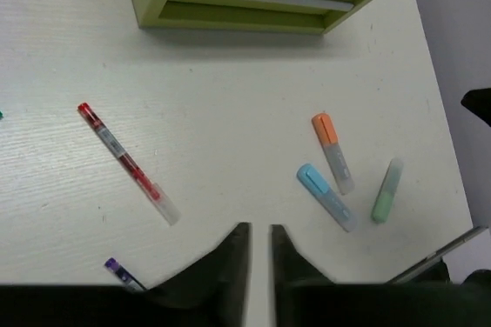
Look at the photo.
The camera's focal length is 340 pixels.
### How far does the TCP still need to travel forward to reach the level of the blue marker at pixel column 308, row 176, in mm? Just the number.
218

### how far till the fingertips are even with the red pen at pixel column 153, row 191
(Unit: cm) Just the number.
13.6

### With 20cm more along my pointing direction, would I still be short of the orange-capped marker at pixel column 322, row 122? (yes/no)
yes

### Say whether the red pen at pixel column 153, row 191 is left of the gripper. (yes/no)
yes

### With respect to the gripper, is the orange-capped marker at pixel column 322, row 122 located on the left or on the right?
right

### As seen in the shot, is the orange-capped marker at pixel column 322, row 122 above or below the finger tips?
above

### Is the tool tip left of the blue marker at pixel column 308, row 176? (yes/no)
yes

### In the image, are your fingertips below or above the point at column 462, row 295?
above

